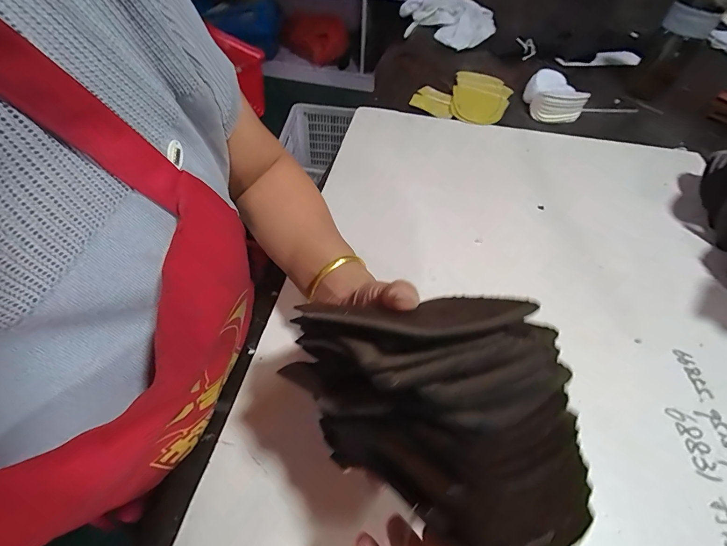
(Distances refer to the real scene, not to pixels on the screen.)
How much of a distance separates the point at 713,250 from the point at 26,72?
0.679m

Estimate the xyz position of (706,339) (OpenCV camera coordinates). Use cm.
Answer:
(37.3, 7.2, 38.8)

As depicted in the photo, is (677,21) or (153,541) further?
(677,21)

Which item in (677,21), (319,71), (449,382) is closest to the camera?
(449,382)

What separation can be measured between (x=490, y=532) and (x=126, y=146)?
0.787 feet

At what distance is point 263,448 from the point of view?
30.3 cm

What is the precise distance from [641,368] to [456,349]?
12.77 inches

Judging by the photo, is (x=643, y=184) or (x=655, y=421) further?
(x=643, y=184)

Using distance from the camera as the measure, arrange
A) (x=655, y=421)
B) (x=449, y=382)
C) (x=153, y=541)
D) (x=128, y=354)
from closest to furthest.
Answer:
(x=449, y=382) < (x=128, y=354) < (x=153, y=541) < (x=655, y=421)

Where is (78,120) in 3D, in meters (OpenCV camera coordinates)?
(-0.125, -0.067, 0.157)

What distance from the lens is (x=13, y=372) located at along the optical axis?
0.158 m

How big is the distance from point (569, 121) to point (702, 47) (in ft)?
2.106

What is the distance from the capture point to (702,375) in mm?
363

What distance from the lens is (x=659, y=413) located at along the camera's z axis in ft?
1.114

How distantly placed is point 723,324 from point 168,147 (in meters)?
0.570

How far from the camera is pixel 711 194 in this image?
1.598 ft

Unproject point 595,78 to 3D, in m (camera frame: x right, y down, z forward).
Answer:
(0.550, -0.459, 0.843)

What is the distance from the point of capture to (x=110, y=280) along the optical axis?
175 mm

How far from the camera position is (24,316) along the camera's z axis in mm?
152

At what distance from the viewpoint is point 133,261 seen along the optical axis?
18.5 centimetres

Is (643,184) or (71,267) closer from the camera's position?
(71,267)

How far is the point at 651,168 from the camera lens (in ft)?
1.881

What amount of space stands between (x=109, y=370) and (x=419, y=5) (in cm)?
112.9
